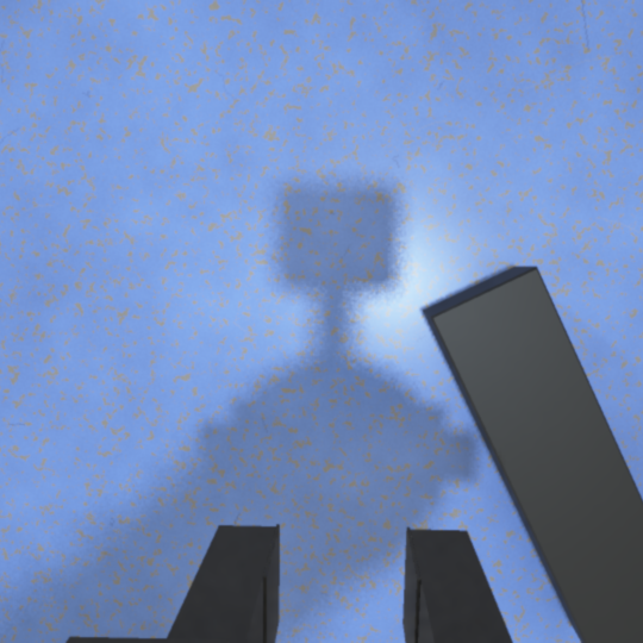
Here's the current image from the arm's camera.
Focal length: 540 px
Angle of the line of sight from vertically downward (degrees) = 8
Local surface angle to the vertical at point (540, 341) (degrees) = 90
